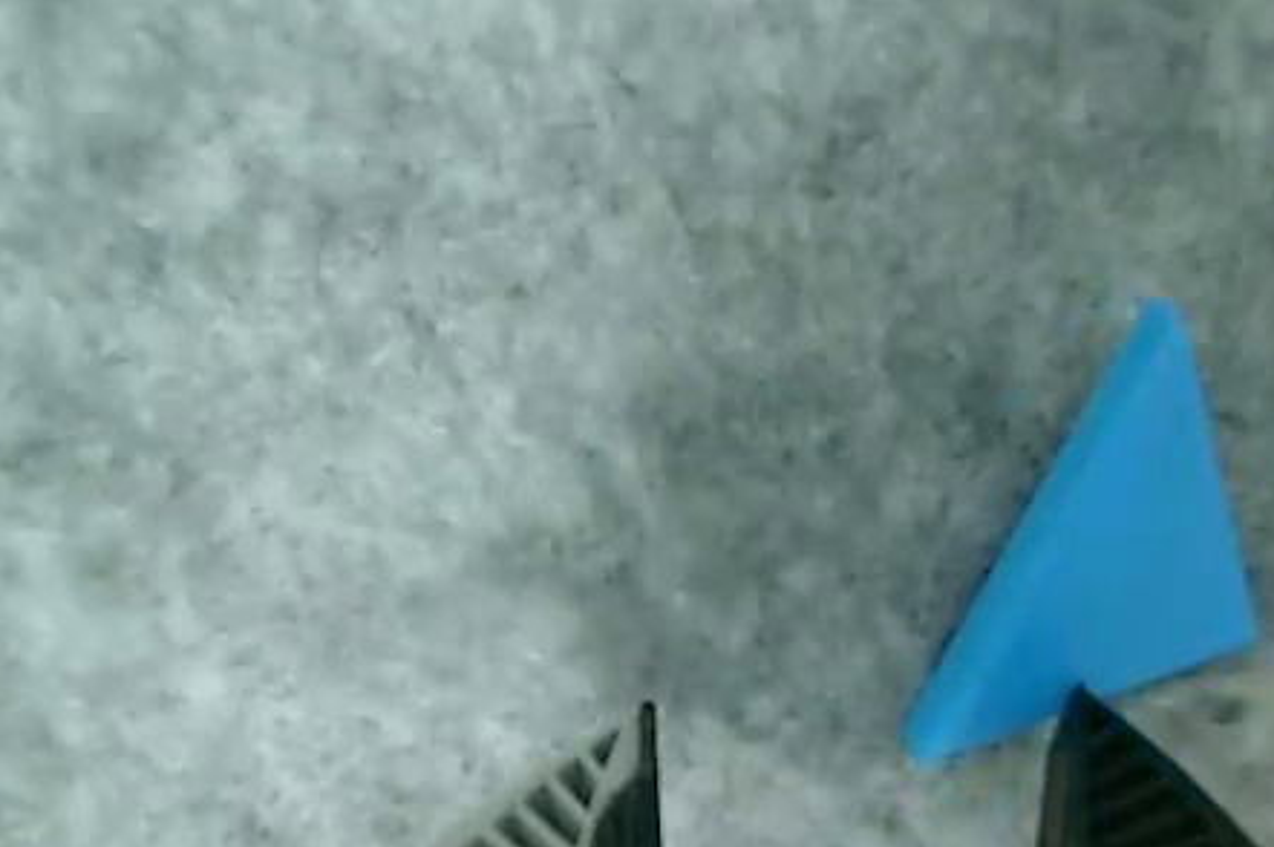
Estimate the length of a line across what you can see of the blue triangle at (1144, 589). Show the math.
Real span ≈ 2.5 cm
Opposite edges: (1023, 519), (1245, 647)
Span in pixels = √((1245 − 1023)² + (647 − 519)²) = 256 px
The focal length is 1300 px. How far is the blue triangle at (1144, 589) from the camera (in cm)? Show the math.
Distance = focal length × real span / span in pixels = 1300 × 2.5 / 256 = 12.7 cm
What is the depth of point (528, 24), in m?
0.11
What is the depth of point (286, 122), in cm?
11.2
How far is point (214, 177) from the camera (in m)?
0.11
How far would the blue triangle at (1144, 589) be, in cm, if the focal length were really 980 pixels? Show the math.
Distance = focal length × real span / span in pixels = 980 × 2.5 / 256 = 9.6 cm
